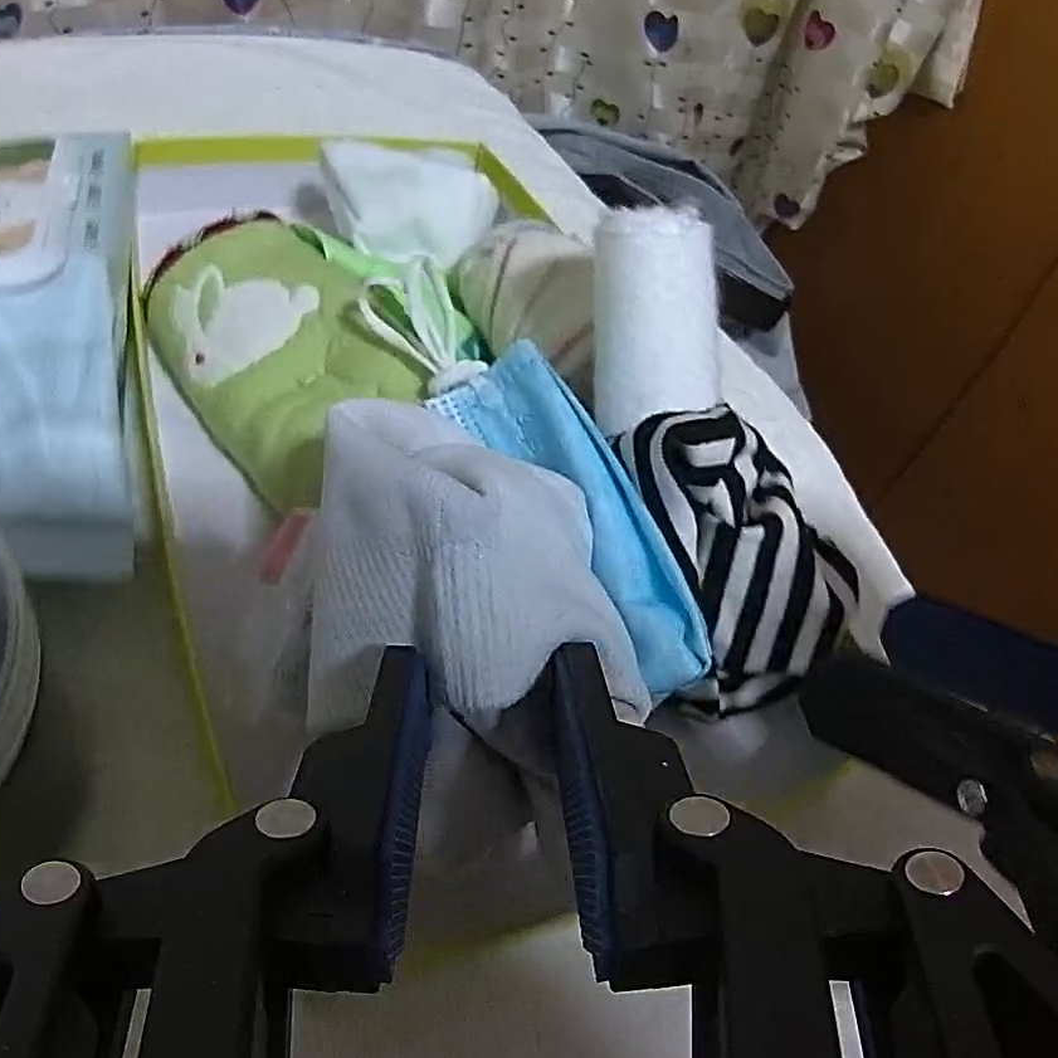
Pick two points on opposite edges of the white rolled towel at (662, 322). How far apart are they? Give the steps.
True span ≈ 3.1 cm
Opposite edges: (593, 322), (717, 322)
Span in pixels = 717 - 593 = 124 px
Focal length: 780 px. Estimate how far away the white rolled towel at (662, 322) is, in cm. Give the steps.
Distance = focal length × true span / span in pixels = 780 × 3.1 / 124 = 19.5 cm
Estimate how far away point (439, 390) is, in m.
0.179
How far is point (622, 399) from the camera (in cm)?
18.1
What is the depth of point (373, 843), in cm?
7.5
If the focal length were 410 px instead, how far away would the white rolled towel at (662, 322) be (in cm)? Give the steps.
Distance = focal length × true span / span in pixels = 410 × 3.1 / 124 = 10.2 cm
